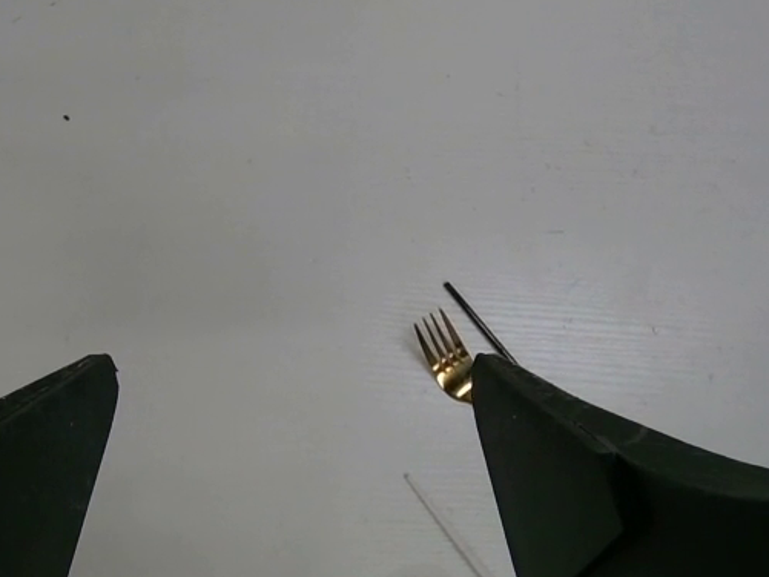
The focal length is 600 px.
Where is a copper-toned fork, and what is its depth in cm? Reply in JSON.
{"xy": [450, 361], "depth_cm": 34.9}
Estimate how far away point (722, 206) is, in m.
0.374
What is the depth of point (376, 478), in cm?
33.9
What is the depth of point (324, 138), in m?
0.386
